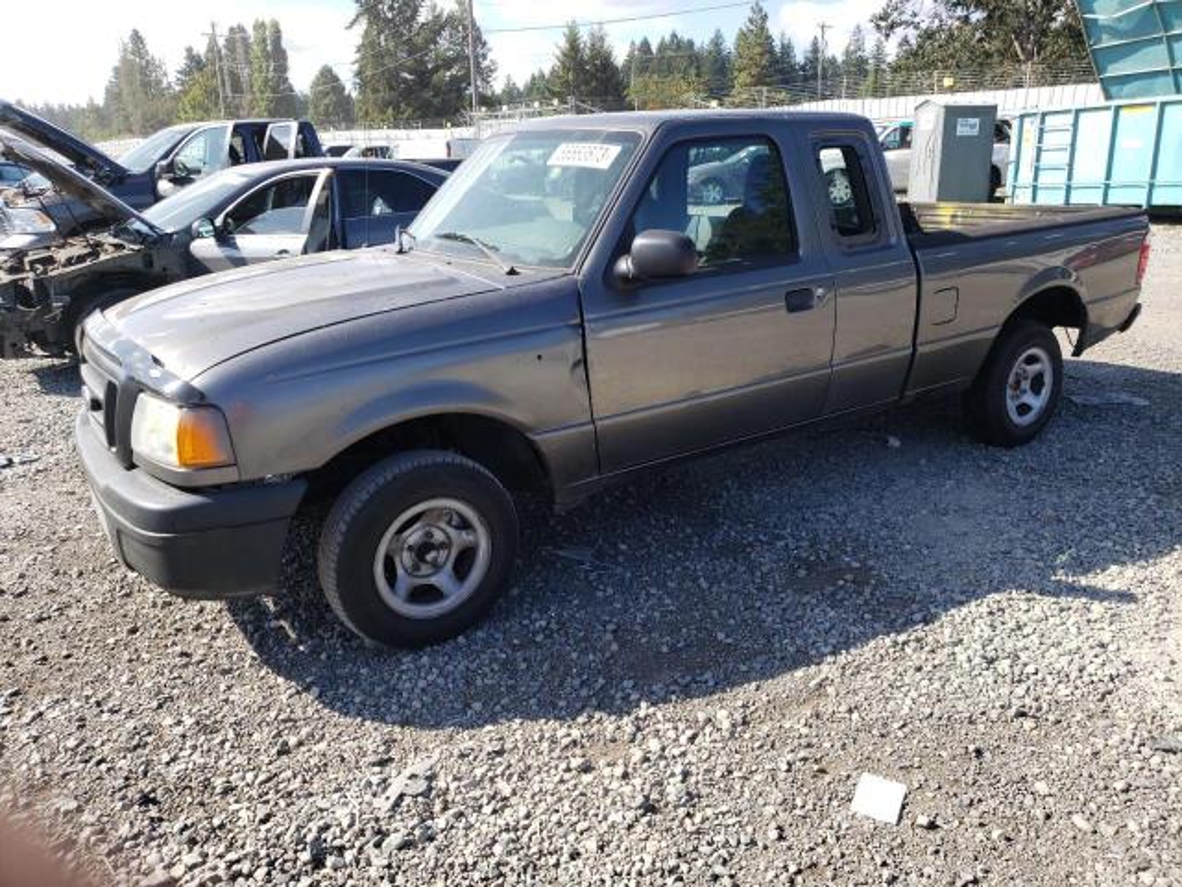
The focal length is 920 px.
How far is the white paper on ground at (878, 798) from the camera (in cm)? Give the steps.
Opposite edges: (854, 790), (903, 805)
True span ≈ 15.3 cm
Span in pixels = √((903 - 854)² + (805 - 790)²) = 51 px
Distance from the camera = focal length × true span / span in pixels = 920 × 15.3 / 51 = 276.0 cm
